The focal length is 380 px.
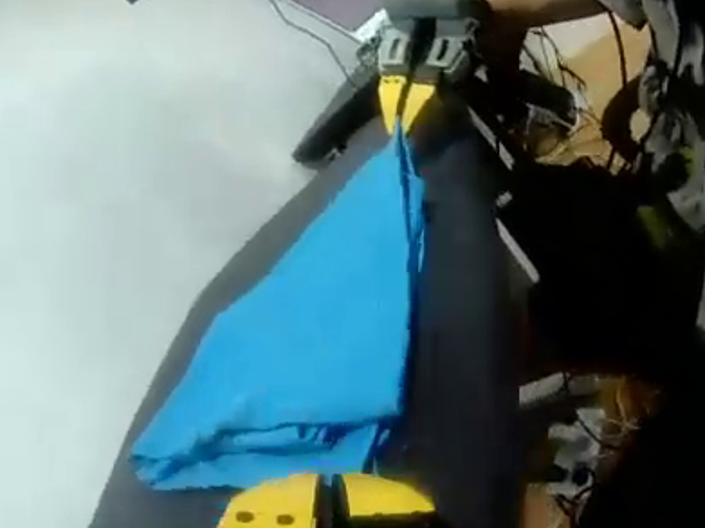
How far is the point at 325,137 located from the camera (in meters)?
1.338

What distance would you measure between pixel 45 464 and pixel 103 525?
7.54 inches

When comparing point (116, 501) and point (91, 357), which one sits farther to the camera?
point (91, 357)

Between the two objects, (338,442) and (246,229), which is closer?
(338,442)

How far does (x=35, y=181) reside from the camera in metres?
0.638

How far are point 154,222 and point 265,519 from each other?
910 millimetres

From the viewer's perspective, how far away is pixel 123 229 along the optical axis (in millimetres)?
771

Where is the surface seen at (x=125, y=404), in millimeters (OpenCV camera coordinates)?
(-437, 264, 604)

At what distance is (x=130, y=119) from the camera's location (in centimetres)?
91.3

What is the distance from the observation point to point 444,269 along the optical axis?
0.631 feet

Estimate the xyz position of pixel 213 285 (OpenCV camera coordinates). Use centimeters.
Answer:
(-29.3, 4.3, 76.8)

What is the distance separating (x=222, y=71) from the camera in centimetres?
133.4

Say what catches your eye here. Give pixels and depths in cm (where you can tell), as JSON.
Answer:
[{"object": "dark table", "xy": [462, 355], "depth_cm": 14.8}, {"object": "bright blue cloth", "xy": [309, 337]}]

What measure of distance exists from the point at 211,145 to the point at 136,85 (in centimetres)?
33.9

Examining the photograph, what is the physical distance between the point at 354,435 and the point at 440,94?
0.830 feet

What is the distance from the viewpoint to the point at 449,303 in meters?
0.173

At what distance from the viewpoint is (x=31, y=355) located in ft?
1.652

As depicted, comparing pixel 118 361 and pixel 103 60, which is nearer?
pixel 118 361
